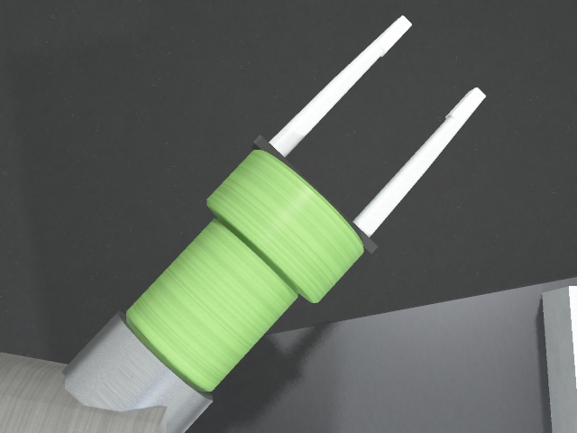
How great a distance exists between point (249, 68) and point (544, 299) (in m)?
0.89

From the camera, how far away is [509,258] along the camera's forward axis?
54.22 inches

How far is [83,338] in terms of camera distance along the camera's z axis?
1387 mm

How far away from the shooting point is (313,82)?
1440mm

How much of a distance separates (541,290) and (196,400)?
36.6 centimetres

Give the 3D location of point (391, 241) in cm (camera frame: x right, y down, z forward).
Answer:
(17.4, 4.2, 139.0)

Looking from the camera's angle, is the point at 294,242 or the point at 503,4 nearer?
the point at 294,242

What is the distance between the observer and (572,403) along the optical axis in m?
0.60

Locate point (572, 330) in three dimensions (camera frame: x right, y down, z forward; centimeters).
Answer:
(20.5, 8.3, 59.7)

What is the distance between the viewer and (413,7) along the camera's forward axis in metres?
1.45

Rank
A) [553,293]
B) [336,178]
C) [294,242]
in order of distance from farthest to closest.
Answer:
[336,178], [553,293], [294,242]

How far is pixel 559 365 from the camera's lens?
63.2cm

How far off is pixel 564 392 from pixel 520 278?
773 millimetres

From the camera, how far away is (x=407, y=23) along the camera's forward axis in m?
0.45

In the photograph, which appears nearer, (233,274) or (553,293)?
(233,274)

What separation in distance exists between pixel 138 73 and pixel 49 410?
1126 mm

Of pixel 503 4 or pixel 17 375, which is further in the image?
pixel 503 4

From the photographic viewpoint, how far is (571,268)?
137.0 centimetres

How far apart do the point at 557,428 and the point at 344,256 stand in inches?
12.54

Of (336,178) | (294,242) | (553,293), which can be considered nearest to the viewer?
(294,242)

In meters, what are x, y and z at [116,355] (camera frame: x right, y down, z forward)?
(-0.085, 0.069, 0.405)

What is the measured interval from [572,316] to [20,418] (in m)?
0.39

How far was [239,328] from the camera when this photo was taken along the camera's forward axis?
1.362 ft
